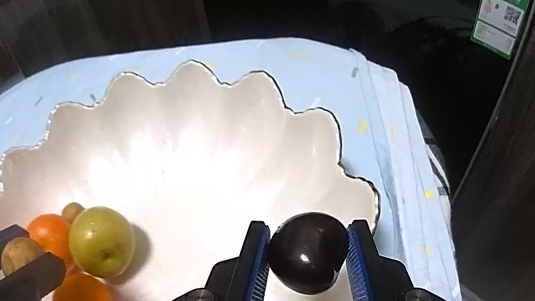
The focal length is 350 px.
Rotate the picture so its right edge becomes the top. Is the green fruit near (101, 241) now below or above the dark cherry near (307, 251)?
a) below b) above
a)
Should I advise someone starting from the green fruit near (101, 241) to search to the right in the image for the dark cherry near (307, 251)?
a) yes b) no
a)
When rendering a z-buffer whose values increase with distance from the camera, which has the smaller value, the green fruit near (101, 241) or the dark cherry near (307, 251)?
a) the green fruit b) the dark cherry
b)
